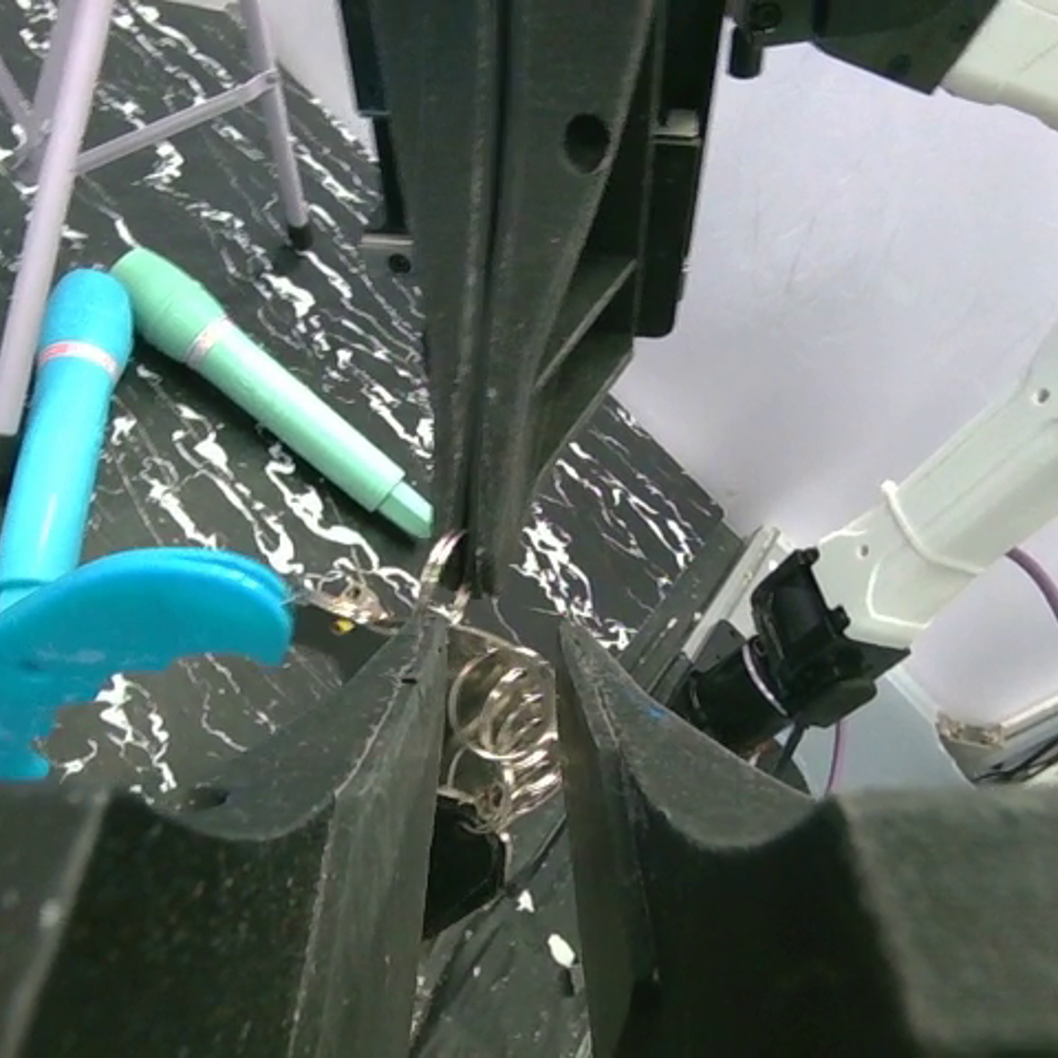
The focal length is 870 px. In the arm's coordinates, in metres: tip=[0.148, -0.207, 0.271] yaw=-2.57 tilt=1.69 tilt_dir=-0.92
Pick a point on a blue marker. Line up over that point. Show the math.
Blue marker: at (87, 340)
Spot straight below the gripper: (81, 1046)
Offset right in the image ~ -0.115 m
Offset up in the image ~ 0.285 m
Image right, in the arm's axes = (cos(yaw), sin(yaw)) = (cos(-2.57), sin(-2.57)) = (-0.841, -0.541)
Image up, in the arm's axes = (-sin(yaw), cos(yaw)) = (0.541, -0.841)
Move = offset right * image right + offset up * image up = -0.115 * (-0.841, -0.541) + 0.285 * (0.541, -0.841) = (0.251, -0.177) m
Goal = tip + move = (0.148, -0.207) + (0.251, -0.177) = (0.399, -0.384) m
Distance to move = sqrt(0.251**2 + (-0.177)**2) = 0.307 m
Lined up to begin with (within 0.02 m)? 0.307 >= 0.02, so no
